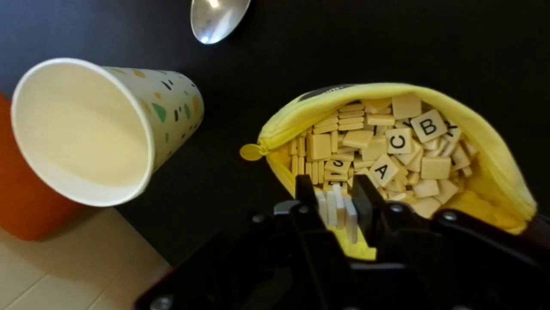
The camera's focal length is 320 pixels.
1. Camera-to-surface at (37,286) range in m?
Looks like 0.474 m.
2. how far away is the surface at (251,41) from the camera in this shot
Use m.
Roughly 0.254 m from the viewpoint.
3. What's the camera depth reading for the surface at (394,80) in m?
0.245 m.
